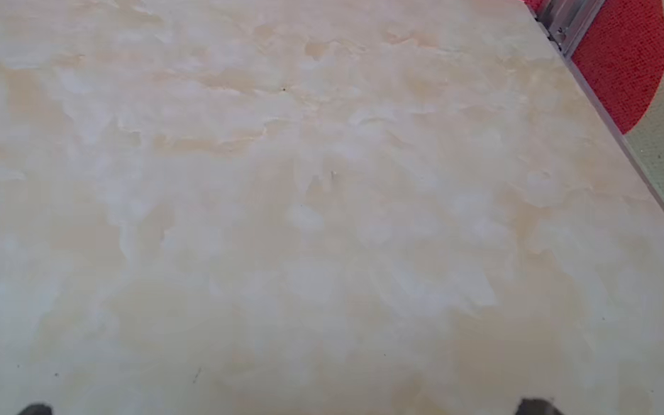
**If I'm looking through this camera, how far away is point column 58, row 194? Tell me briefly.**
I'd estimate 20.9 cm.

**What's the range from the camera to point column 208, row 363? Tell me briefly.**
About 18.2 cm.

**depth of point column 450, row 213
Tell me briefly.**
Roughly 25.8 cm from the viewpoint.

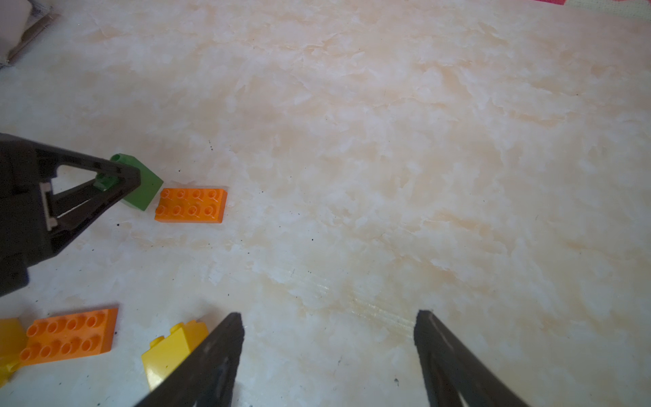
**If I'm looking through this camera, how far away is point column 293, row 243? Tell me briefly.**
I'd estimate 22.1 cm.

**What's the range from the camera to point column 227, row 178? Tell me briefly.**
About 24.8 cm.

**depth of point column 488, row 333
Tell me briefly.**
Roughly 18.9 cm from the viewpoint.

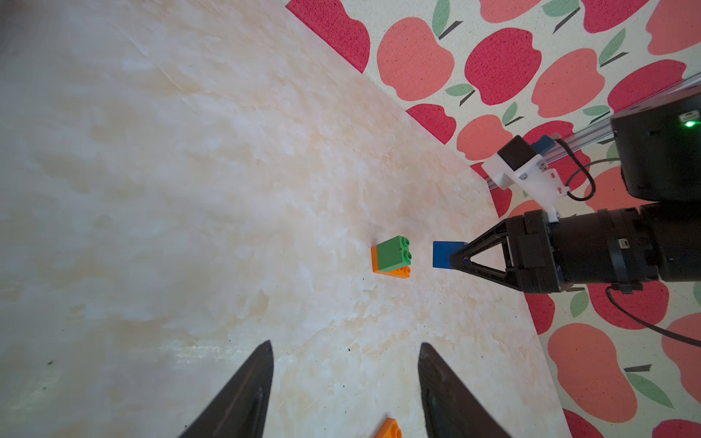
**If I'm looking through this camera, how far away is point column 406, row 87? Tell me briefly.**
I'd estimate 57.8 cm.

**What's the range from the camera to point column 216, row 302? Tell me briefly.**
About 18.6 cm.

**depth of point column 203, row 198
Tell me briefly.**
Roughly 20.8 cm from the viewpoint.

